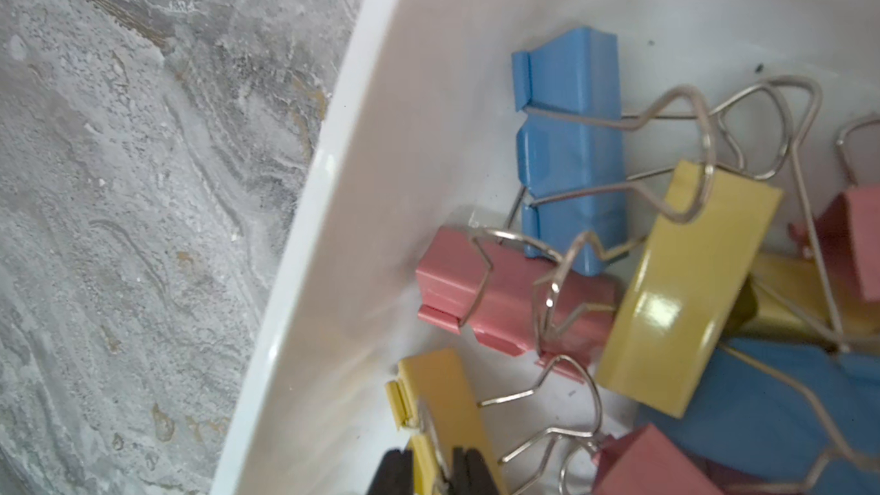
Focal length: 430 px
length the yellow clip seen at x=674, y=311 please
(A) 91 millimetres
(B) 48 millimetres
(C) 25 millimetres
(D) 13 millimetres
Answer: B
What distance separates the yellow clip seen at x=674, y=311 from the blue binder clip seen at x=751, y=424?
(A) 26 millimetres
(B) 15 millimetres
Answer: A
